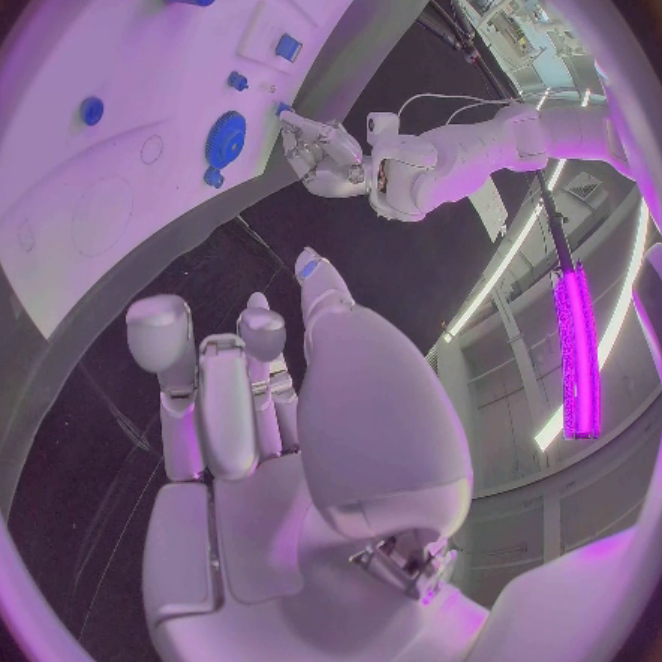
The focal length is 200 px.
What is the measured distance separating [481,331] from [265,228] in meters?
2.788

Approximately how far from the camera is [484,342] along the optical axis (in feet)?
7.838

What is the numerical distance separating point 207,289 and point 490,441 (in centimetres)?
288.9

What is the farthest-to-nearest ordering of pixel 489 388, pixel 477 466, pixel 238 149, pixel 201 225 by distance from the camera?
pixel 489 388
pixel 477 466
pixel 201 225
pixel 238 149

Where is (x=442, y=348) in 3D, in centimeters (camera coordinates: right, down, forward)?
(126.2, 15.4, 209.1)

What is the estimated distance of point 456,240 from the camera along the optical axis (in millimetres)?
939

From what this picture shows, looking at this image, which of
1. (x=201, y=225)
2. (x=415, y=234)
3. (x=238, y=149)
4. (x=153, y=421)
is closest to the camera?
(x=238, y=149)

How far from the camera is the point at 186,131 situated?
0.407 feet

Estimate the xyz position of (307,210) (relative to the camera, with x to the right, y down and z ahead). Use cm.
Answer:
(-10.7, -46.4, 89.8)

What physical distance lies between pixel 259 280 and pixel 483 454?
8.845 feet

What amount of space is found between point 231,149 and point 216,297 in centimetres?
61.1

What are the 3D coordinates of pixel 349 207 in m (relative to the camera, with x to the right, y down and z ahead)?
(0.094, -0.474, 0.899)

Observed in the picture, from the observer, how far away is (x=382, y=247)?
957 mm

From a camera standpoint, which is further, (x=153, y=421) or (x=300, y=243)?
(x=300, y=243)

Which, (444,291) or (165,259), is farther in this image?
(444,291)

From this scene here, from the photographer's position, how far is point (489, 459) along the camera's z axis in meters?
1.739

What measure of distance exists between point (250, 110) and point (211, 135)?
0.069 m

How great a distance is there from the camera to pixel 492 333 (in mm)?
2336

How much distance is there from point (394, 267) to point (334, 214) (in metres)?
0.365

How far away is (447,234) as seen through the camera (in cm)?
93.1

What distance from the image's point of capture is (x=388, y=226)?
3.039 feet

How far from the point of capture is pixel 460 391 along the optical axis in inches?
79.45

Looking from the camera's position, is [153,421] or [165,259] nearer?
[165,259]
